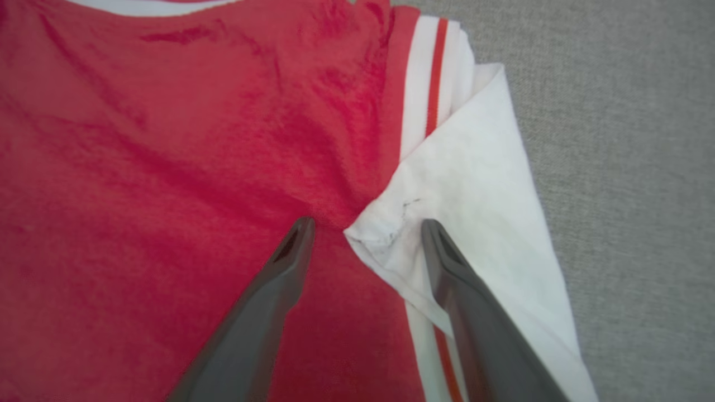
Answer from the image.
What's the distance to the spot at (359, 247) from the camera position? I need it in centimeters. About 9.9 cm.
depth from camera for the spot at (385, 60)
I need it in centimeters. About 10.5 cm.
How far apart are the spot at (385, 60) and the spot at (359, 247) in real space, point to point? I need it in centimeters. About 7.2 cm.
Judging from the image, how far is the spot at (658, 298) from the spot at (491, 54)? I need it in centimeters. About 11.6 cm.
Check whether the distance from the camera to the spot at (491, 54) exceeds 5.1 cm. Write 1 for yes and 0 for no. 1
